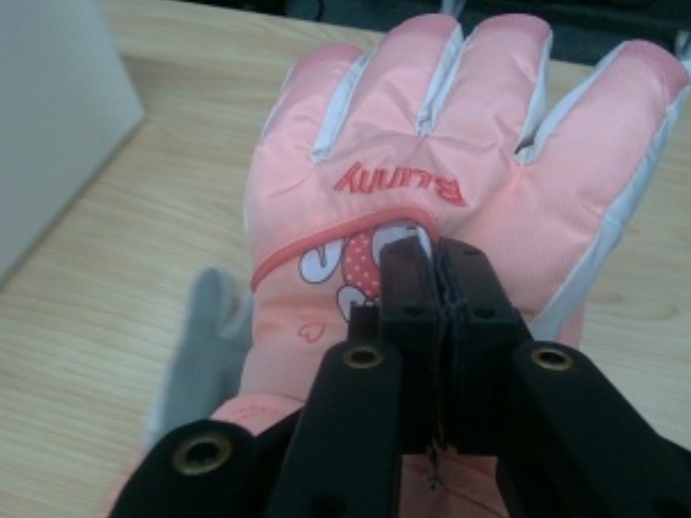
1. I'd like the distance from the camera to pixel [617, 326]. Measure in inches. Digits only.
11.1
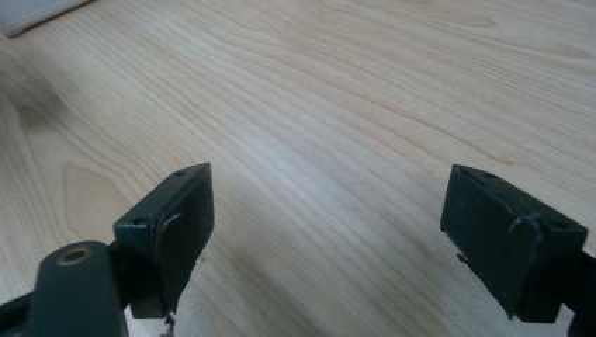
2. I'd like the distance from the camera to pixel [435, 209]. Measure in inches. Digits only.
4.6
